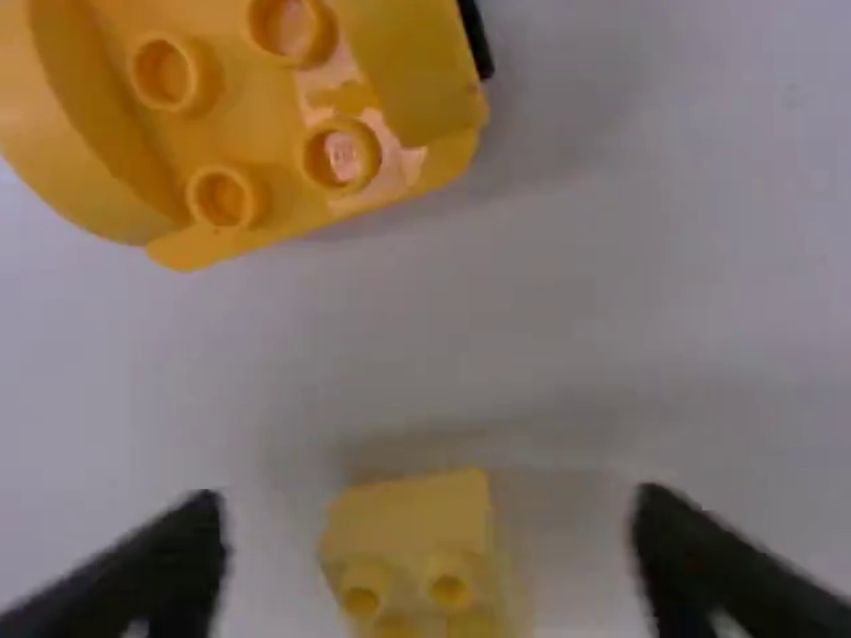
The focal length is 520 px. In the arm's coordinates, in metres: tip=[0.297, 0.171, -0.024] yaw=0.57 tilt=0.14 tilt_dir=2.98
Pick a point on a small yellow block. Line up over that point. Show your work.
Small yellow block: at (411, 550)
Spot straight below the gripper: (430, 516)
Error right in the picture ≈ -0.003 m
Error up in the picture ≈ -0.003 m
Picture right, in the arm's axes = (cos(yaw), sin(yaw)) = (cos(0.57), sin(0.57)) = (0.842, 0.540)
Picture up, in the arm's axes = (-sin(yaw), cos(yaw)) = (-0.540, 0.842)
Move = error right × picture right + error up × picture up = -0.003 × (0.842, 0.540) + (-0.003) × (-0.540, 0.842) = (-0.001, -0.004) m
New position = tip + move = (0.297, 0.171) + (-0.001, -0.004) = (0.296, 0.167) m
Length of the move = √((-0.001)² + (-0.004)²) = 0.004 m
Lined up before moving (within 0.02 m)? 0.004 < 0.02, so yes
